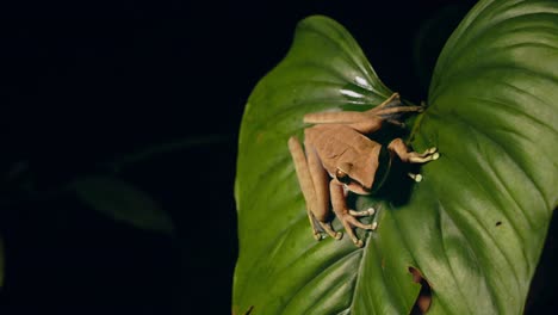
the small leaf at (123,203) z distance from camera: 46.2 centimeters
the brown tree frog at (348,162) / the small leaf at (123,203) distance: 17.1 centimeters
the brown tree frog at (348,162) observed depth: 32.9 centimeters
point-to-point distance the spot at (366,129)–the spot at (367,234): 4.6 centimeters
